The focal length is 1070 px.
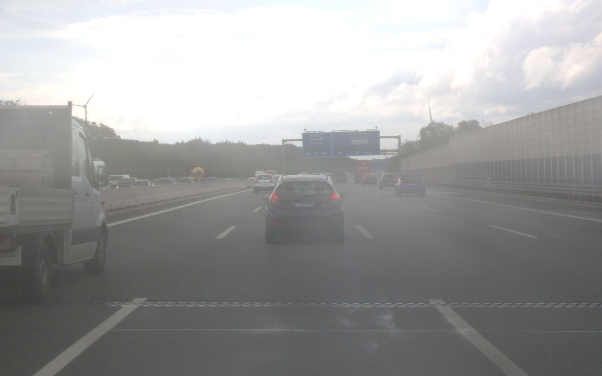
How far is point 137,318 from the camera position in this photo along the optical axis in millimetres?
11246

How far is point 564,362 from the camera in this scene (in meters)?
8.53

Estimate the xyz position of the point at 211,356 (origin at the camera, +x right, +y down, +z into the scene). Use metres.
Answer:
(-0.72, 1.41, 8.85)

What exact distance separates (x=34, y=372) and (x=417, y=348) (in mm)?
3176

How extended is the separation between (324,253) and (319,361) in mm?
11027

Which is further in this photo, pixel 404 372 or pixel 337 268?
pixel 337 268

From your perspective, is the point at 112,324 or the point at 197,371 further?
the point at 112,324

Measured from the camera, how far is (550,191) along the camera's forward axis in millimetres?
67015

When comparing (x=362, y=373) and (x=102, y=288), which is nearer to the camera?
(x=362, y=373)

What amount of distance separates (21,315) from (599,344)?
19.3ft

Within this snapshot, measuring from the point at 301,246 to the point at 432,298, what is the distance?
8.69m

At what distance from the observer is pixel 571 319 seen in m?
11.1

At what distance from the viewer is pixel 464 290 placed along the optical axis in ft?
44.8

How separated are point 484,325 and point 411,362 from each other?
7.49 feet

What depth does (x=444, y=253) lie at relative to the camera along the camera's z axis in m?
19.5

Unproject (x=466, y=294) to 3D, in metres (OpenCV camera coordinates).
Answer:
(2.06, 1.35, 13.24)

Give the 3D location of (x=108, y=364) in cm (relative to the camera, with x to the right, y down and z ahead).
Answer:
(-151, 142, 850)

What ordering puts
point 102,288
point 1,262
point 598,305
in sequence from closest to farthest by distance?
1. point 1,262
2. point 598,305
3. point 102,288

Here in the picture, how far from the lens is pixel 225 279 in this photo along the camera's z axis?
15.1 metres

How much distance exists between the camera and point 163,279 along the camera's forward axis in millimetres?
15132

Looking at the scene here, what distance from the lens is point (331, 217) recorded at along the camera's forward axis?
2067 cm

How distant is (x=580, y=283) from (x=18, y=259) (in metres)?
7.57

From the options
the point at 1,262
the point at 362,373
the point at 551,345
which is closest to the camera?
the point at 362,373
